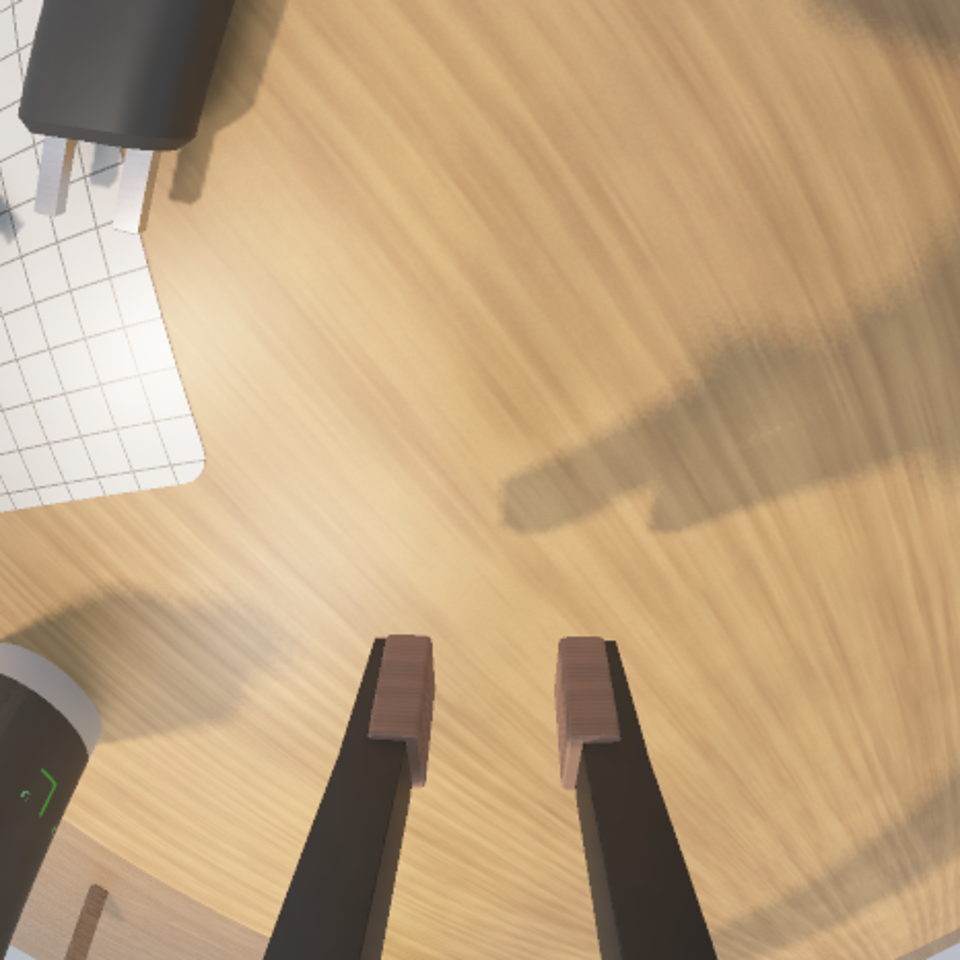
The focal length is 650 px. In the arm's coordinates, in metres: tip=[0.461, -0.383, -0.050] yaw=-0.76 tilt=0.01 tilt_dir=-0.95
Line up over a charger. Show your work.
Charger: pixel (118, 89)
Going straight down, the gripper lands at: (494, 542)
Error right in the image ≈ -0.069 m
Error up in the image ≈ 0.114 m
Image right, in the arm's axes = (cos(yaw), sin(yaw)) = (cos(-0.76), sin(-0.76)) = (0.725, -0.689)
Image up, in the arm's axes = (-sin(yaw), cos(yaw)) = (0.689, 0.725)
Move = error right * image right + error up * image up = -0.069 * (0.725, -0.689) + 0.114 * (0.689, 0.725) = (0.029, 0.130) m
Goal = tip + move = (0.461, -0.383) + (0.029, 0.130) = (0.490, -0.253) m
Length of the move = sqrt(0.029^2 + 0.130^2) = 0.133 m
Lined up before moving (within 0.02 m)? 0.133 >= 0.02, so no
